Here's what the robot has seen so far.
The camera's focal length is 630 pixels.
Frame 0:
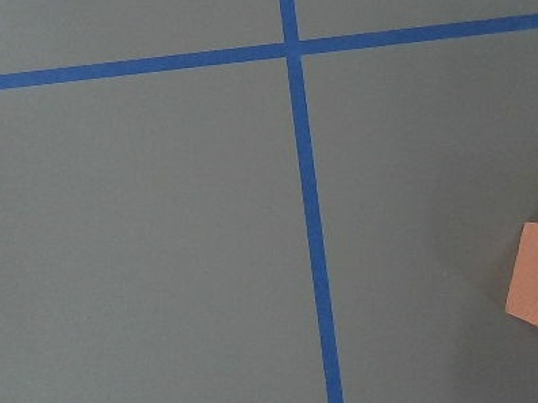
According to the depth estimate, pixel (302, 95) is 42.1 cm from the camera.
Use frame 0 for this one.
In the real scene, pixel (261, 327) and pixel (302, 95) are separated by 15.6 cm, point to point.
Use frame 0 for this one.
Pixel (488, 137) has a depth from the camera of 42.6 cm.
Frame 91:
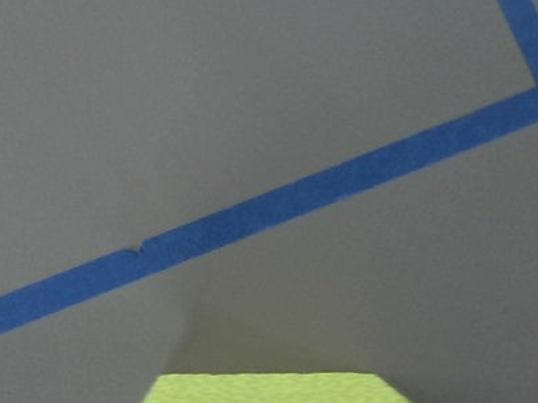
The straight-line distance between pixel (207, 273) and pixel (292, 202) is 3.2 cm.
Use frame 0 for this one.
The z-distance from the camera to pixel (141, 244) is 41.6 cm.
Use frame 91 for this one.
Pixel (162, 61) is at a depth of 18.8 cm.
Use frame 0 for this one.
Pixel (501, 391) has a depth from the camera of 42.6 cm.
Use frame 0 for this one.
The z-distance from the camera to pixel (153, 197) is 41.7 cm.
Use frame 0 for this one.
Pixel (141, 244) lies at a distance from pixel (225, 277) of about 6.0 cm.
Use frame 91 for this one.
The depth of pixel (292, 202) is 18.7 cm.
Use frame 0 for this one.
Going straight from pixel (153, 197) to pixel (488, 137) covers 22.5 cm.
